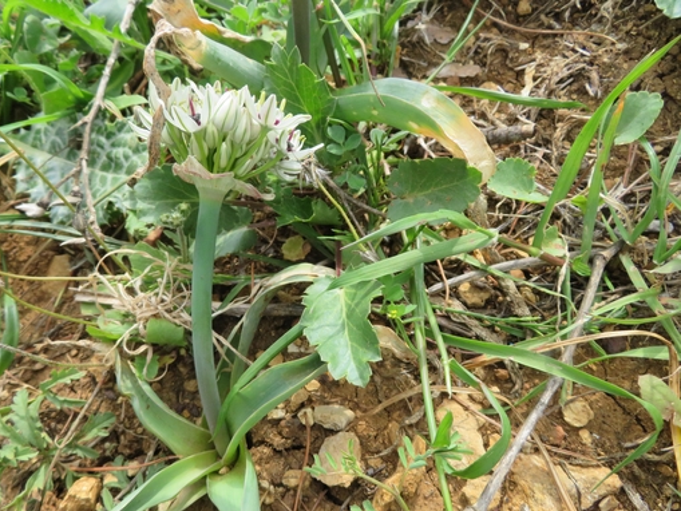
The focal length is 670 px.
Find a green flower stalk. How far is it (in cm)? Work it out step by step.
Position in the image: (221, 170)
Endpoints: (218, 84), (218, 451)
Span in pixels = 451 - 84 = 367 px
Physical span ≈ 16.6 cm
Distance from the camera = focal length × physical span / span in pixels = 670 × 16.6 / 367 = 30.3 cm
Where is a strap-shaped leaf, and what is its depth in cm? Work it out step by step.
Position in the image: (418, 117)
Endpoints: (343, 88), (493, 151)
Span in pixels = √((493 - 343)² + (151 - 88)²) = 163 px
Physical span ≈ 8.4 cm
Distance from the camera = focal length × physical span / span in pixels = 670 × 8.4 / 163 = 34.5 cm
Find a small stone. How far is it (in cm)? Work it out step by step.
Position in the image: (337, 455)
Endpoints: (331, 486), (345, 432)
Span in pixels = √((345 - 331)² + (486 - 432)²) = 56 px
Physical span ≈ 3.0 cm
Distance from the camera = focal length × physical span / span in pixels = 670 × 3.0 / 56 = 35.9 cm
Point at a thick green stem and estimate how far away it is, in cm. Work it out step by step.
Position in the image: (204, 312)
Endpoints: (204, 186), (220, 451)
Span in pixels = √((220 - 204)² + (451 - 186)²) = 265 px
Physical span ≈ 12.5 cm
Distance from the camera = focal length × physical span / span in pixels = 670 × 12.5 / 265 = 31.6 cm
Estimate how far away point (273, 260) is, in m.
0.408
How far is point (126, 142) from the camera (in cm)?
46.5
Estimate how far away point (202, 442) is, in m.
0.355
